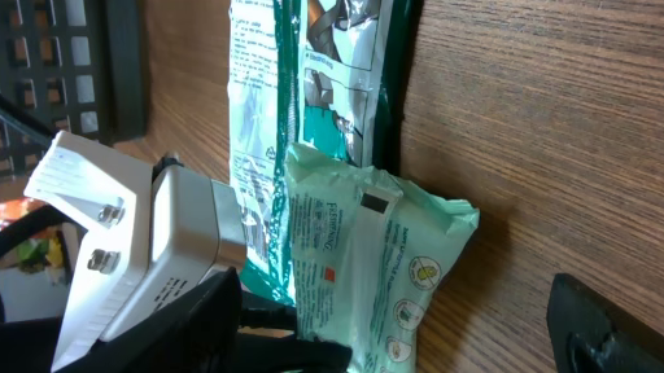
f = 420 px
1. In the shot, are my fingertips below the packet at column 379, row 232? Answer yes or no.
yes
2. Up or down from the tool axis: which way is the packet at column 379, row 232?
down
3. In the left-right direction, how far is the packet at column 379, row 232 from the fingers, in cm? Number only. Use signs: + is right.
-0.5
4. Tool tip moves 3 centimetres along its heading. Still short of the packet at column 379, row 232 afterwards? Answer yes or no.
yes
